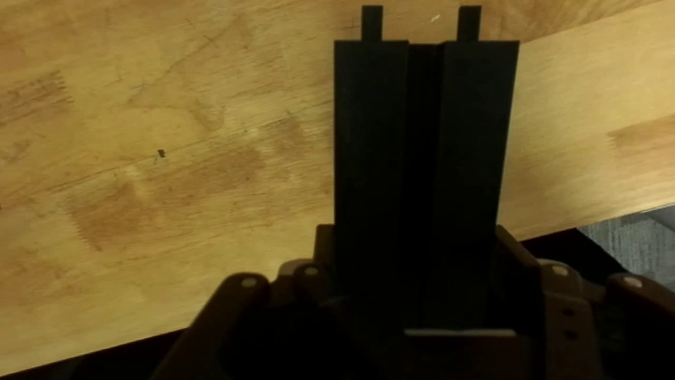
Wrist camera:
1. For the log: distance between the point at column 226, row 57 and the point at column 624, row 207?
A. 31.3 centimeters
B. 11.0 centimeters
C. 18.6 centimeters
A
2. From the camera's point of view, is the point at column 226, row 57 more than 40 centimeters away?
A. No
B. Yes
A
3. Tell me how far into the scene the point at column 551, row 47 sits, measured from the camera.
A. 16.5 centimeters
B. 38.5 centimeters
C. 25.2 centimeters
C
